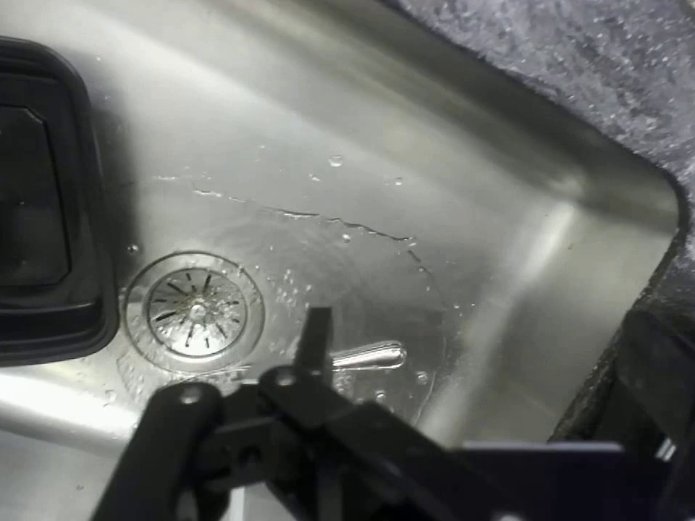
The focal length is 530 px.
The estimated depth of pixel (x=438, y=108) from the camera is 418 mm.
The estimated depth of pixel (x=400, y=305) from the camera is 480 mm.
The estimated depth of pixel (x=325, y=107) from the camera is 418 mm.
